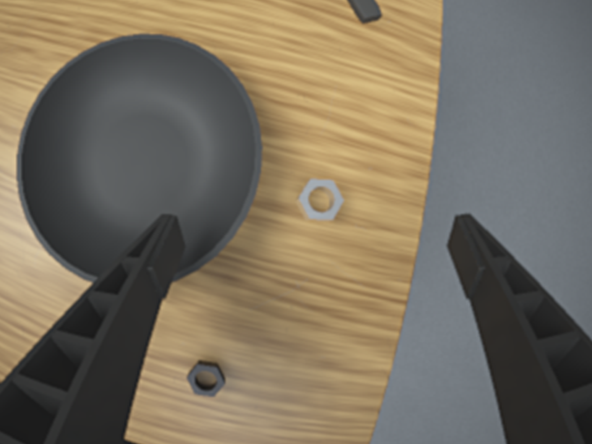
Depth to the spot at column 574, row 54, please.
135.3 cm

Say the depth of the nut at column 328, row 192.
18.0 cm

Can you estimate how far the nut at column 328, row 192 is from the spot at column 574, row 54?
203.1 cm

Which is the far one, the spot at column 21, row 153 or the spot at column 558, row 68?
The spot at column 558, row 68

